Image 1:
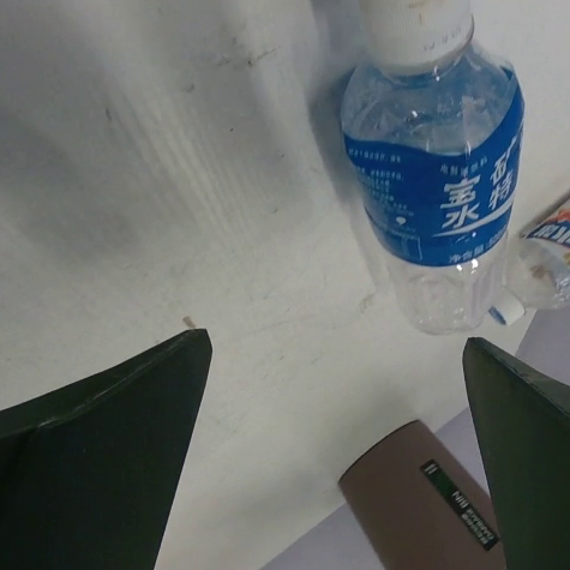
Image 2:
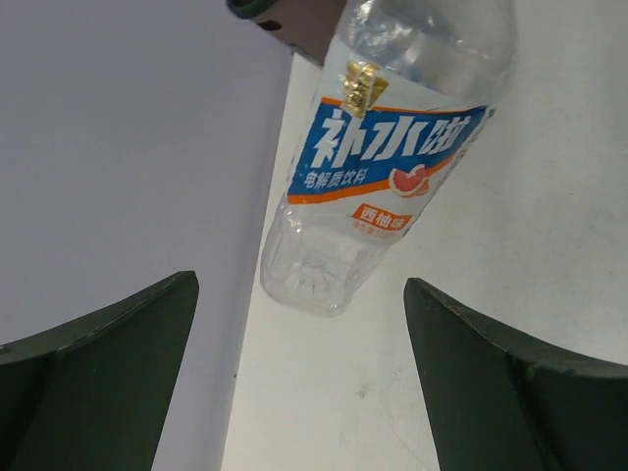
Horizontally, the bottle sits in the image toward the right.
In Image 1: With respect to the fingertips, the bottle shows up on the right side of the frame.
